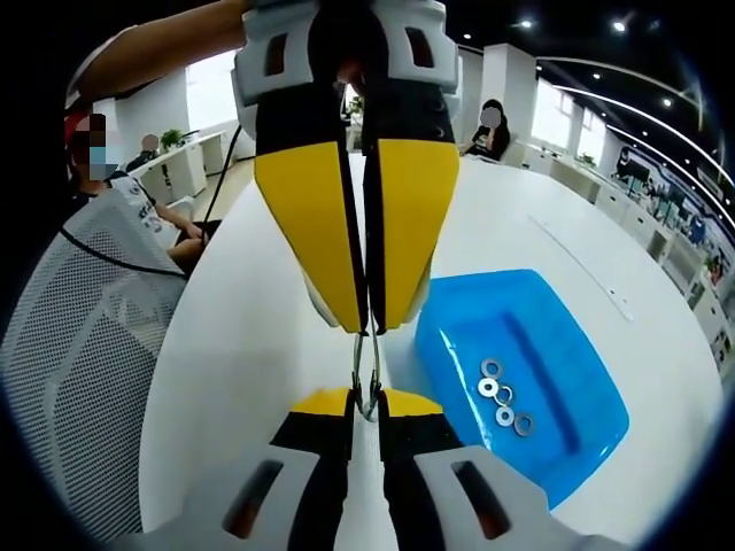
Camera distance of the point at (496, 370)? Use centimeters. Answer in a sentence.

The z-distance from the camera to the point at (496, 370) is 16.6 centimeters.

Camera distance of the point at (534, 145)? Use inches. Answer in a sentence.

From the viewpoint of this photo, the point at (534, 145) is 131.0 inches away.

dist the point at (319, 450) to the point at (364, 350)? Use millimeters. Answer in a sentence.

A straight line from the point at (319, 450) to the point at (364, 350) would be 125 millimeters long.

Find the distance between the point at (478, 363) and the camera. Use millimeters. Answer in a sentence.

In camera coordinates, the point at (478, 363) has a depth of 173 millimeters.

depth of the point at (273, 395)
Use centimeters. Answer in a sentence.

From where the picture was taken, the point at (273, 395) is about 14.9 centimeters away.

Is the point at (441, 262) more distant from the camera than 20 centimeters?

Yes

